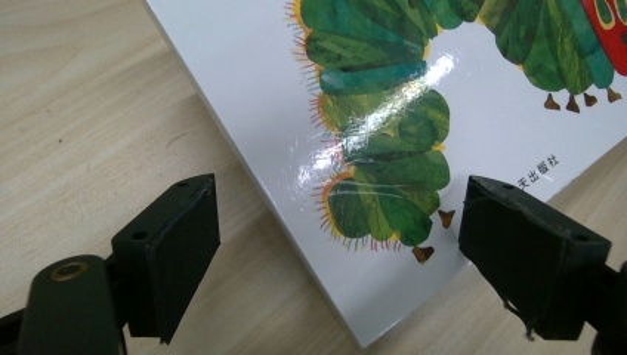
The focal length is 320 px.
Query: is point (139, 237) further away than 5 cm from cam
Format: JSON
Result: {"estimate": true}
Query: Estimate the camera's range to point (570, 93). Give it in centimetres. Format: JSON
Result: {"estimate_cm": 11.1}
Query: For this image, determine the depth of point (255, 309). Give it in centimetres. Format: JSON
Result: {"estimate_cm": 10.7}
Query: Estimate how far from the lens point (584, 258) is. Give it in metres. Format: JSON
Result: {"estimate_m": 0.061}
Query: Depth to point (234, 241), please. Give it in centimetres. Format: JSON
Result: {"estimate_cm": 11.4}
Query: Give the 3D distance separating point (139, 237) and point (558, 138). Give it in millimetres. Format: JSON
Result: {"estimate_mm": 124}
